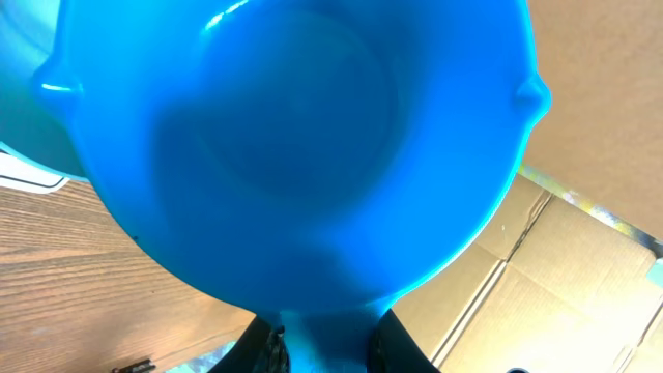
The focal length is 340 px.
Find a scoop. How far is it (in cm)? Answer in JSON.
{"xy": [297, 131], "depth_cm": 10.4}
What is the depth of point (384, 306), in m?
0.070
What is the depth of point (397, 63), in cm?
9.3
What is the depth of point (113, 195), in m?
0.066
